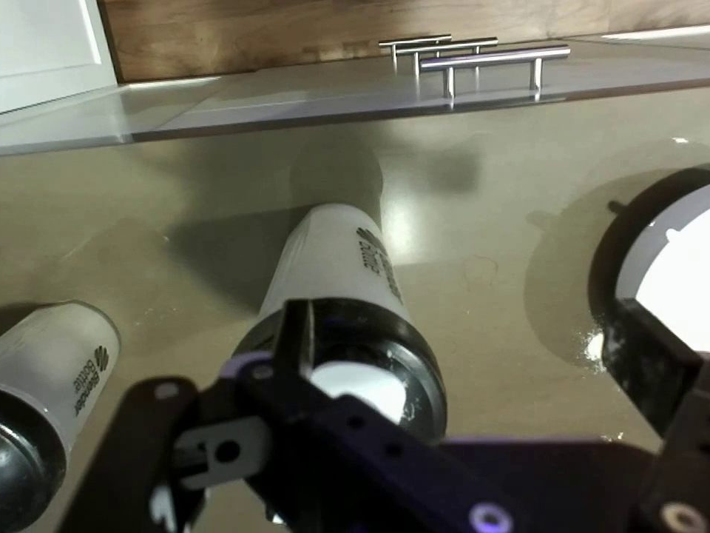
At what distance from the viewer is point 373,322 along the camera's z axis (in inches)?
7.98

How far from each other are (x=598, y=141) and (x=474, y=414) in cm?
24.2

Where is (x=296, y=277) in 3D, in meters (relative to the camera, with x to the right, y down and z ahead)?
(-0.027, 0.005, 0.253)

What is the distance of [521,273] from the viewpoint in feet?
1.358

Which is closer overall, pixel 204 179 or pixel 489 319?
pixel 204 179

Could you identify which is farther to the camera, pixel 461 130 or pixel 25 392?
pixel 461 130

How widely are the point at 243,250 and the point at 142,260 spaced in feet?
0.246

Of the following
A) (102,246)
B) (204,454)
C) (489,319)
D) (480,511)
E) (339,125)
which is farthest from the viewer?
(489,319)

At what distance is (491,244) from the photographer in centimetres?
40.4

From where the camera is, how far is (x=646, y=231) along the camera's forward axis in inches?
14.39

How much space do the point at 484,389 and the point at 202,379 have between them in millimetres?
234

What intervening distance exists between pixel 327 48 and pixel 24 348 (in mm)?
930

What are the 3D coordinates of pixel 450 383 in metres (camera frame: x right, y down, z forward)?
(0.080, 0.098, 0.453)

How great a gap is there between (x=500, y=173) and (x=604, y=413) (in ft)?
0.792

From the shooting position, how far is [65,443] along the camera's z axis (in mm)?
314

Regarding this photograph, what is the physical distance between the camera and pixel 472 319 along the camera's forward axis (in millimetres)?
429

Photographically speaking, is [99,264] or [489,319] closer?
[99,264]

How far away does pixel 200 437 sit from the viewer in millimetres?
108

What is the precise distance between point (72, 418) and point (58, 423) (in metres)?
0.019

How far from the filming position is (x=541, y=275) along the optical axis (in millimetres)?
415

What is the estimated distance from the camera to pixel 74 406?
0.338 m

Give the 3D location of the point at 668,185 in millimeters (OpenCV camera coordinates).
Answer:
(226, -58, 389)

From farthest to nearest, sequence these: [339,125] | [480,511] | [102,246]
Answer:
1. [102,246]
2. [339,125]
3. [480,511]
